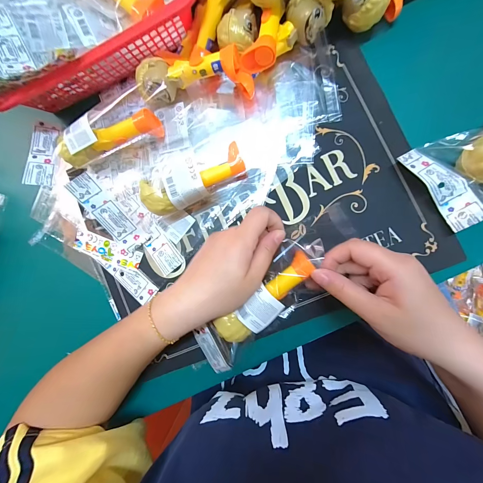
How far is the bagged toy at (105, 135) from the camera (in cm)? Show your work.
Edges: (60, 157), (159, 120)
Actual size ~ 12.5 cm
Size in pixels = sqrt((159 - 60)**2 + (157 - 120)**2) = 106 px
Focal length ~ 240 px
Distance from the camera = focal length * actual size / size in pixels = 240 * 12.5 / 106 = 28.3 cm
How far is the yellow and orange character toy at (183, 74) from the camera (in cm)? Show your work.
Edges: (135, 80), (251, 75)
Actual size ~ 13.2 cm
Size in pixels = sqrt((251 - 135)**2 + (80 - 75)**2) = 116 px
Distance from the camera = focal length * actual size / size in pixels = 240 * 13.2 / 116 = 27.3 cm
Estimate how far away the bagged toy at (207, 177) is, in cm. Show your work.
Edges: (142, 203), (243, 160)
Actual size ~ 12.4 cm
Size in pixels = sqrt((243 - 142)**2 + (203 - 160)**2) = 110 px
Distance from the camera = focal length * actual size / size in pixels = 240 * 12.4 / 110 = 27.1 cm
